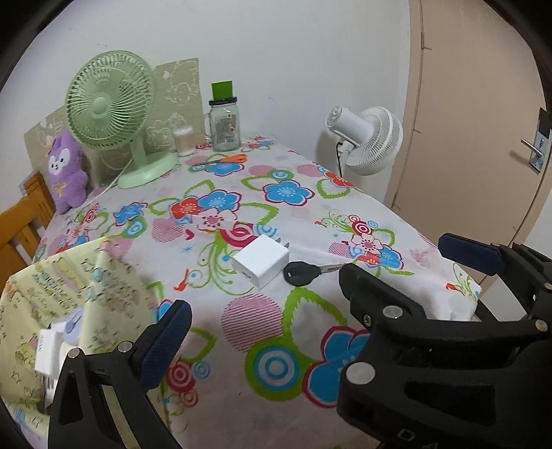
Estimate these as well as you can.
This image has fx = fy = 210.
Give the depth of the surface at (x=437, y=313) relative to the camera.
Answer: Estimated at 17.0 cm.
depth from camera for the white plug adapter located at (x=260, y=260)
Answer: It's 20.4 cm away.
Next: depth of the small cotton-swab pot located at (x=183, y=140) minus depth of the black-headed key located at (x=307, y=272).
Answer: My estimate is 25.7 cm.
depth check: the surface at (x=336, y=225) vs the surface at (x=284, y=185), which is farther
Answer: That's the surface at (x=284, y=185).
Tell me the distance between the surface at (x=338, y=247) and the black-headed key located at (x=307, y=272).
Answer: roughly 5.4 cm
